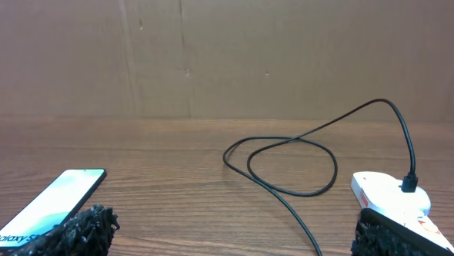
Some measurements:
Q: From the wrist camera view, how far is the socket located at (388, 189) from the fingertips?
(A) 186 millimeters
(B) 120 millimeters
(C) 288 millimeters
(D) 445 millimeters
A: (C)
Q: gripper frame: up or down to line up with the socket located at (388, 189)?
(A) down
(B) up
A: (A)
